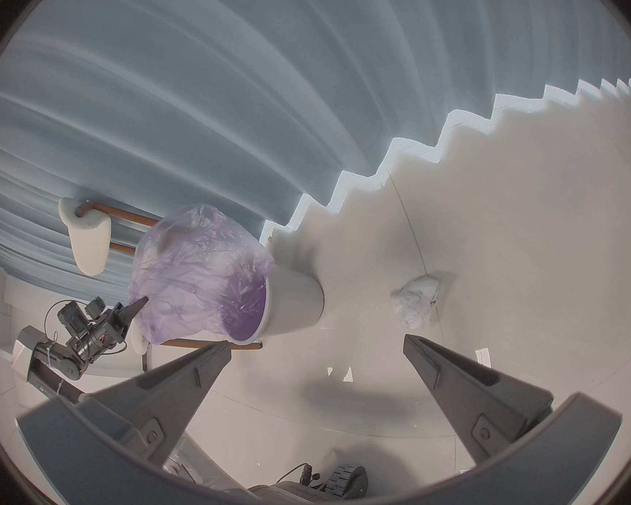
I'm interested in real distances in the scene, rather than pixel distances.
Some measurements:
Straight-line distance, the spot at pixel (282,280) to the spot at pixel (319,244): 0.24 m.
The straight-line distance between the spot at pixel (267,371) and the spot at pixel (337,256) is 0.52 m.
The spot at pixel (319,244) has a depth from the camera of 0.65 m.
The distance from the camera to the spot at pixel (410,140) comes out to 0.49 m.
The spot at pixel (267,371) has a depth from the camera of 0.65 m.
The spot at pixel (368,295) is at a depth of 0.50 m.
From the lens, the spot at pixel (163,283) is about 0.33 m away.
